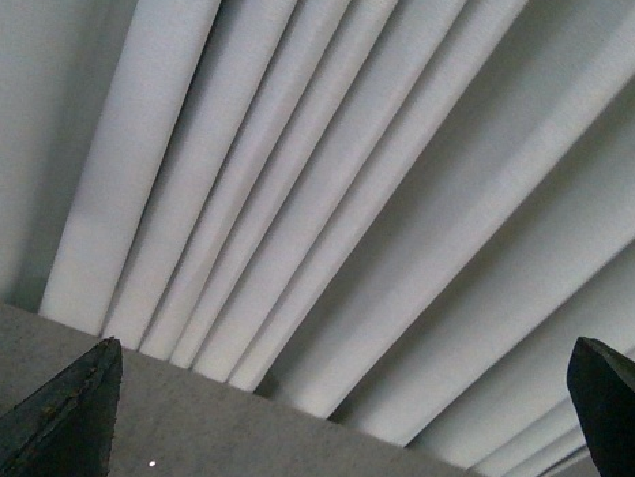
> Which of pixel (582, 100) or pixel (300, 222) is the shorter distance from the camera?
pixel (582, 100)
> Which of pixel (109, 79) or pixel (205, 459) is the shorter distance from the camera?
pixel (109, 79)
> Which of pixel (379, 74) or pixel (229, 371) is the shorter distance from the camera?
pixel (379, 74)
> Depth reading at pixel (116, 231)? (Unit: inches)
15.7
